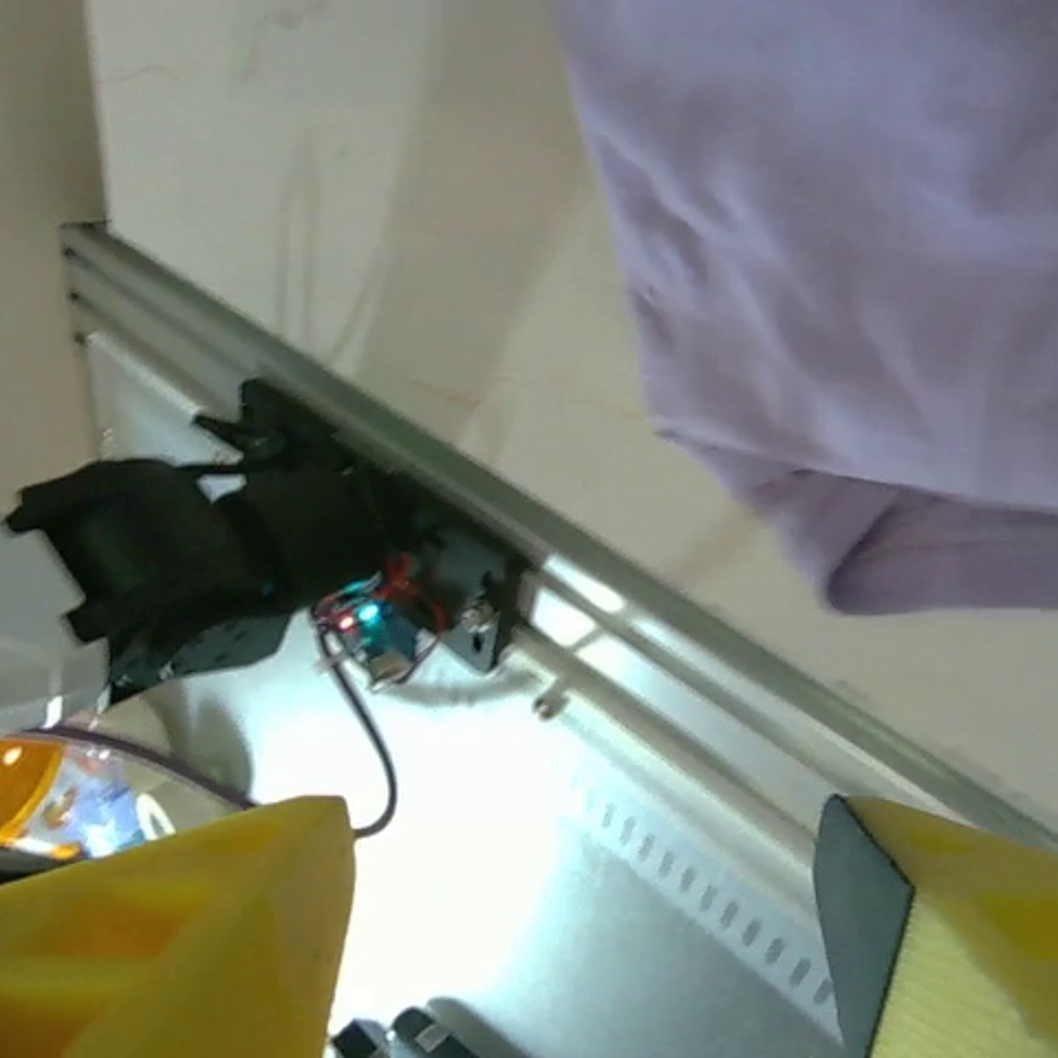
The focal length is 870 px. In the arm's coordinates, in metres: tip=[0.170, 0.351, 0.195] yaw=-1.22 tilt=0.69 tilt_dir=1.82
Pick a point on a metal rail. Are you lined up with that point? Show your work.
Metal rail: pixel (649, 609)
Spot straight below the gripper: (1032, 451)
Gap right in the image ~ -0.120 m
Gap up in the image ~ -0.088 m
Image right, in the arm's axes = (cos(yaw), sin(yaw)) = (cos(-1.22), sin(-1.22)) = (0.344, -0.939)
Image up, in the arm's axes = (-sin(yaw), cos(yaw)) = (0.939, 0.344)
Move = gap right * image right + gap up * image up = -0.120 * (0.344, -0.939) + (-0.088) * (0.939, 0.344) = (-0.124, 0.082) m
Goal = tip + move = (0.170, 0.351) + (-0.124, 0.082) = (0.046, 0.433) m
Length of the move = sqrt((-0.124)**2 + 0.082**2) = 0.149 m
Lined up (within 0.02 m)? 0.149 >= 0.02, so no
